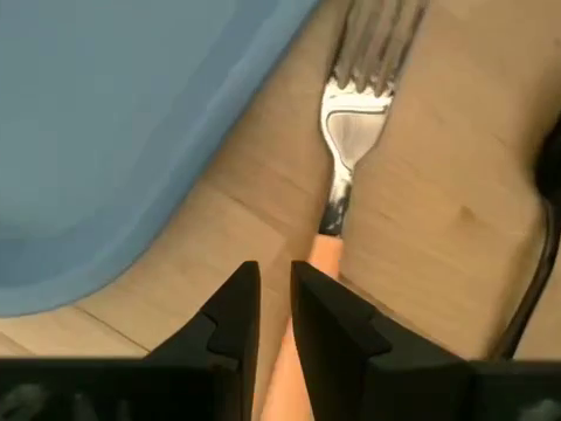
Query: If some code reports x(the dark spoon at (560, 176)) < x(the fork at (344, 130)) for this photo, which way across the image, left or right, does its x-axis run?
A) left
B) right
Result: A)
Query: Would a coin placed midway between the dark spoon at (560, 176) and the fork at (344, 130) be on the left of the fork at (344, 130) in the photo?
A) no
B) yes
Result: A)
